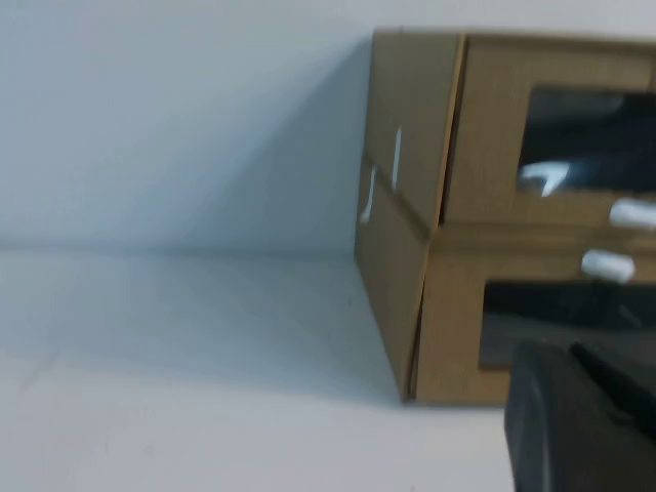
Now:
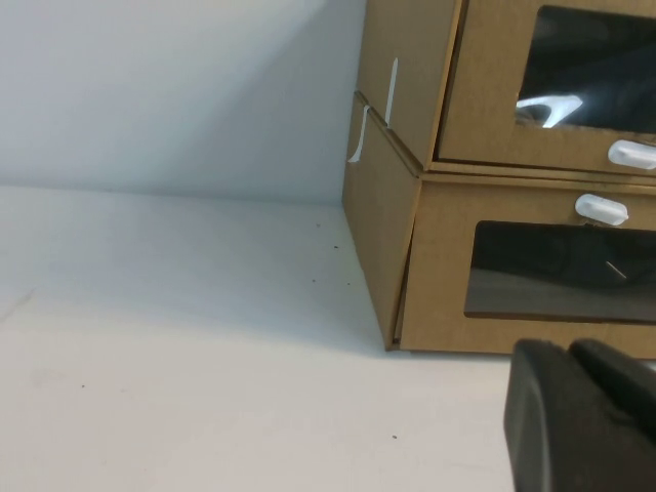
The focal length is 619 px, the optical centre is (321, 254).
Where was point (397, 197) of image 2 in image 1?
[407, 257]
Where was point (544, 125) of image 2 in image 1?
[545, 189]
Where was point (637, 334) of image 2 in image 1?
hidden
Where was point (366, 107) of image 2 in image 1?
[373, 169]
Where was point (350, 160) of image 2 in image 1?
[360, 218]
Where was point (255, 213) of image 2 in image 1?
[270, 270]
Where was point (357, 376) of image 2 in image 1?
[374, 435]
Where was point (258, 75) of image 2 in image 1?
[271, 138]
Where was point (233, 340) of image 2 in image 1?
[252, 401]
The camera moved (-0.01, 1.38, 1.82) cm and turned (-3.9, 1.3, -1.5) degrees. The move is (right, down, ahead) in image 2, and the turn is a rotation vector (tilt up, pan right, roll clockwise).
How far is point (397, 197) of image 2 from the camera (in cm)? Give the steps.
In image 1: (407, 257)
Lens distortion: small
With the camera's turn undone = (407, 257) rotated by (3.9, -1.3, 1.5) degrees = (393, 217)
Shift in y = 217 − 197 = 20 px
Pixels from centre = 217 − 254 = -37 px
Depth = (focal length × move down − pixels from centre × move ahead) ÷ shift = (619 × 1.38 − (-37) × 1.82) ÷ 20 = (854.22 − (-67.34)) ÷ 20 = 921.56 ÷ 20 = 46.1 cm
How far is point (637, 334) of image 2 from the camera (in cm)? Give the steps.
In image 1: hidden, so can't triangulate
Depth by eye ≈ 47.0 cm
